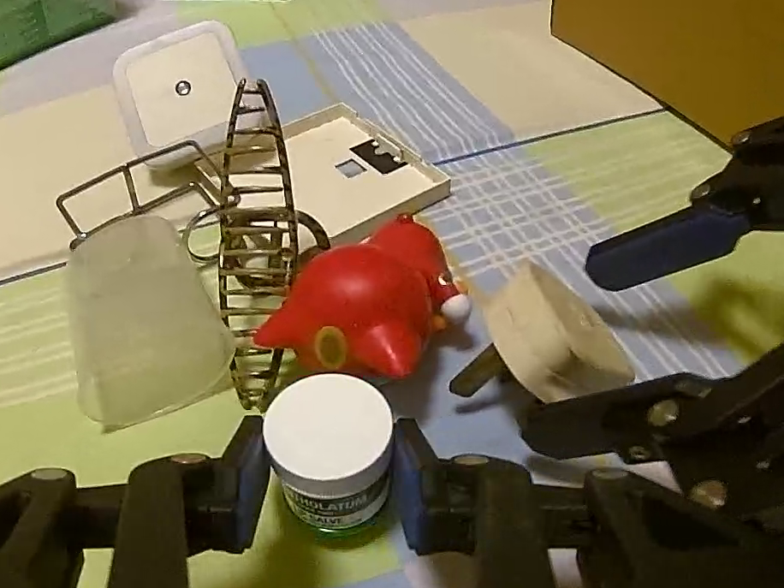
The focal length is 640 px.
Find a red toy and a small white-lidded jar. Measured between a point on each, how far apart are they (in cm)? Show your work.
Red toy: at (365, 305), depth ≈ 18.5 cm
Small white-lidded jar: at (328, 428), depth ≈ 14.1 cm
Difference across the image ≈ 2.8 cm
Depth difference = 18.5 - 14.1 = 4.4 cm
Straight-line distance = √(difference across the image² + depth difference²) = √(2.8² + 4.4²) = 5.2 cm
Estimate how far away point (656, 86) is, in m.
0.34
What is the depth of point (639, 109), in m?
0.34
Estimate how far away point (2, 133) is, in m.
0.36
